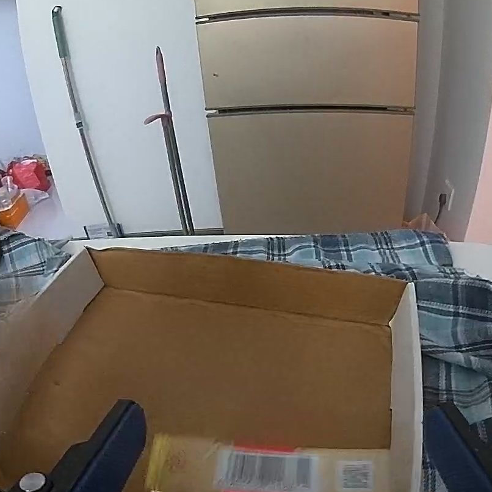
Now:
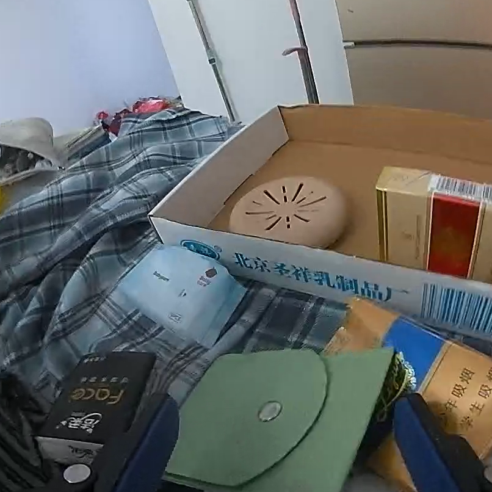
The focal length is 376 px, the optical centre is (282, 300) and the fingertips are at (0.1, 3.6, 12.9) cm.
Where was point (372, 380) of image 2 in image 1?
out of view
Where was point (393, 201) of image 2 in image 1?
out of view
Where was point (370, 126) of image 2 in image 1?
[194, 279]
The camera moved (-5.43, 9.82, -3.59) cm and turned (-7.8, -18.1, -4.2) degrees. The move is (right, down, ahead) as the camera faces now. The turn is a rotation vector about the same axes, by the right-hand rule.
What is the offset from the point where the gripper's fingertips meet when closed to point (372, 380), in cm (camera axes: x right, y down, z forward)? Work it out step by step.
Match in image 1: out of view, so can't triangulate
Depth by eye ~ 12.1 cm
Right of the camera ~ 3.0 cm
Down from the camera ~ 2.7 cm
Offset = (right, down, depth) - fingertips = (3.0, 2.7, 12.1) - (0.1, 3.6, 12.9) = (2.9, -0.9, -0.8) cm
If I closed now, would that point be between the fingertips? maybe
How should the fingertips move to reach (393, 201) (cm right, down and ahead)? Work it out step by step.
Match in image 1: out of view, so can't triangulate
Depth by eye ~ 17.6 cm
Right of the camera ~ 5.5 cm
Down from the camera ~ -4.9 cm
Offset = (right, down, depth) - fingertips = (5.5, -4.9, 17.6) - (0.1, 3.6, 12.9) = (5.4, -8.5, 4.7) cm
If I closed now, would that point be between the fingertips? no
